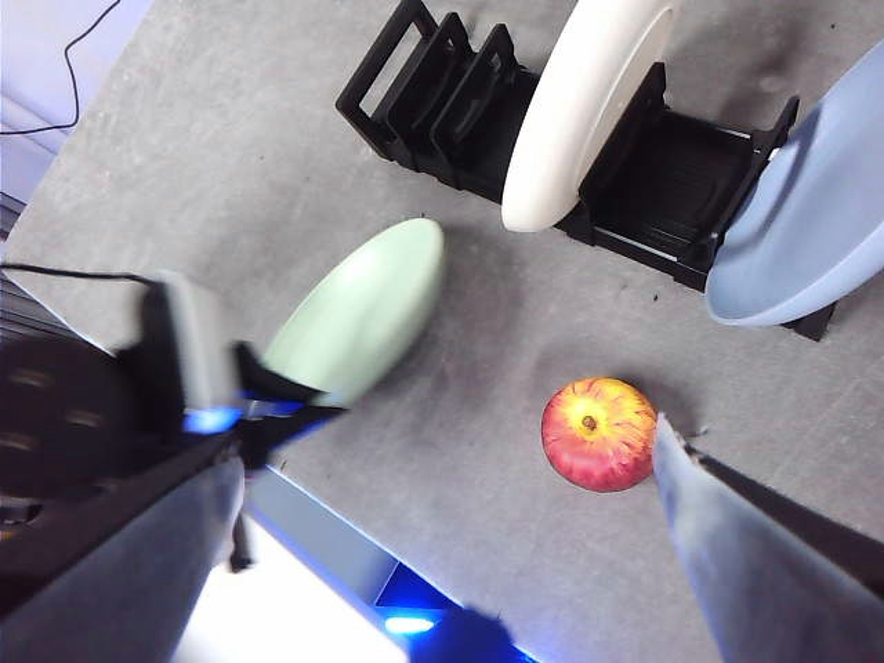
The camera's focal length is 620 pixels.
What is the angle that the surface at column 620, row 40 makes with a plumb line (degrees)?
10

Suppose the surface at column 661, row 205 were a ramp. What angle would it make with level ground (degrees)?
1

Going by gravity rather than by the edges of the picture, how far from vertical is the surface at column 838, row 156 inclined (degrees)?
30

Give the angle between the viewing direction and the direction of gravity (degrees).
30

